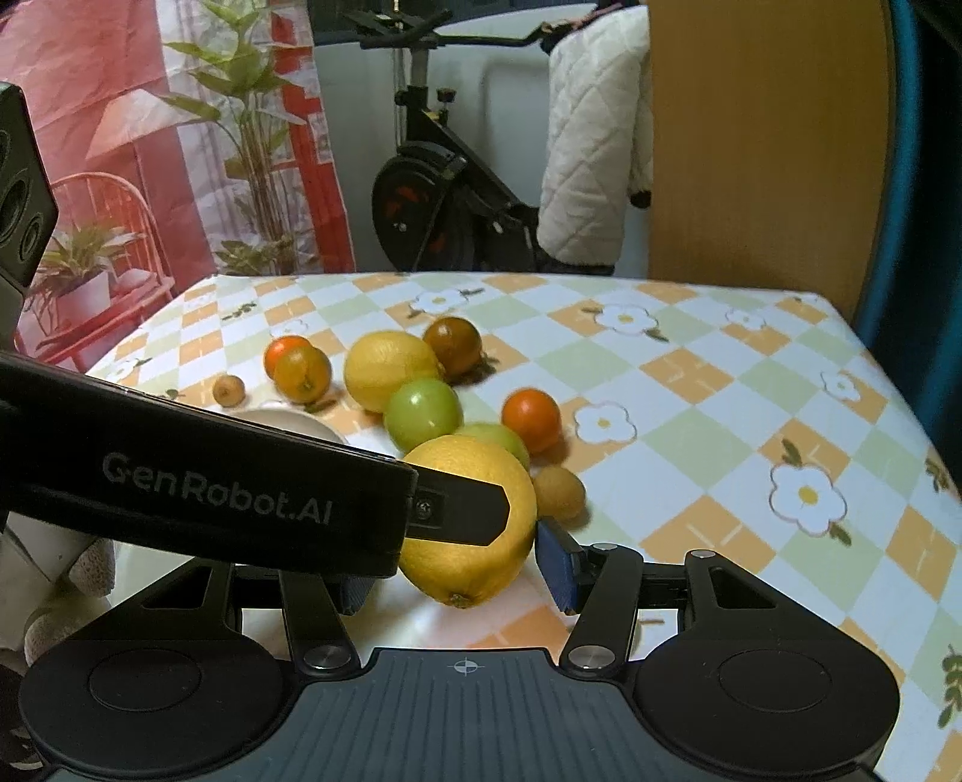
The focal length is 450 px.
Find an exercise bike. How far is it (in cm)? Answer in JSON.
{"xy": [442, 210], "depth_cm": 118.6}
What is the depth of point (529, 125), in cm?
114.0
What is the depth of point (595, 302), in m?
0.401
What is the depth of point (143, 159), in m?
0.668
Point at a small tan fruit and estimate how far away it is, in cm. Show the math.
Location: (559, 489)
Edge pixels: (555, 465), (565, 522)
Span in the image = √((565 − 555)² + (522 − 465)²) = 58 px
True span ≈ 2.9 cm
Depth = focal length × true span / span in the image = 450 × 2.9 / 58 = 22.5 cm
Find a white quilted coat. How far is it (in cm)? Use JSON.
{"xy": [599, 80], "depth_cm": 53.9}
